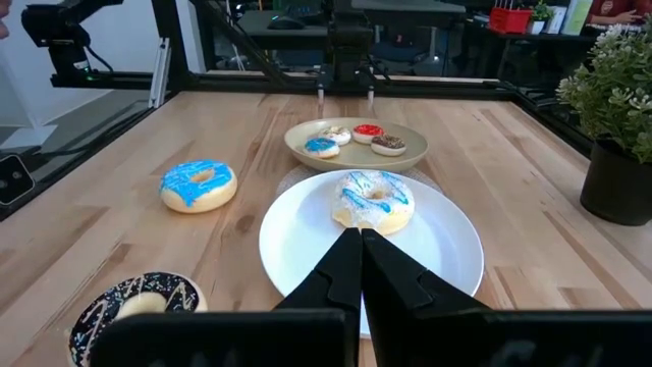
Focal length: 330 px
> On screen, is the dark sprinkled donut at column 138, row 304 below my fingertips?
yes
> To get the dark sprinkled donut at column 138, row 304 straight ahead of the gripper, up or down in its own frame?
down
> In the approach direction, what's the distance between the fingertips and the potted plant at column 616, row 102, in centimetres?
about 21.1 centimetres
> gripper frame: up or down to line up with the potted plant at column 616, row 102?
up
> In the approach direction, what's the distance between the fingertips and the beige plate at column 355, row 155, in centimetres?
about 35.4 centimetres
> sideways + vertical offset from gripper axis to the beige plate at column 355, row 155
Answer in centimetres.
2.1 centimetres right, 6.9 centimetres down
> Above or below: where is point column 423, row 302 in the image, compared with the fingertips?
below
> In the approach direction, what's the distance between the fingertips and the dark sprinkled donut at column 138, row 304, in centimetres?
about 8.8 centimetres
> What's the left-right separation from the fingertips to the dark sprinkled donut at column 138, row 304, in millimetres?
145 millimetres left
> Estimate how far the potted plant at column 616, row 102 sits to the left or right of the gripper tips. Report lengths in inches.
9.7 inches right
